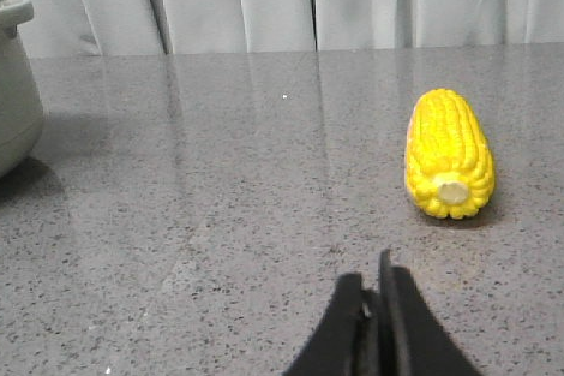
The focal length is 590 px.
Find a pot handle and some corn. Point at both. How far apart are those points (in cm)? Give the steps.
Pot handle: at (3, 15), depth ≈ 34.2 cm
Corn: at (449, 151), depth ≈ 32.8 cm
Gap across the image ≈ 26.7 cm
Depth gap = 34.2 − 32.8 = 1.4 cm
Total distance = √(gap across the image² + depth gap²) = √(26.7² + 1.4²) = 26.7 cm
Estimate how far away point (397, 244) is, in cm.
32.0
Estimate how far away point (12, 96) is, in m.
0.39
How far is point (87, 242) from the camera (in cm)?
33.8
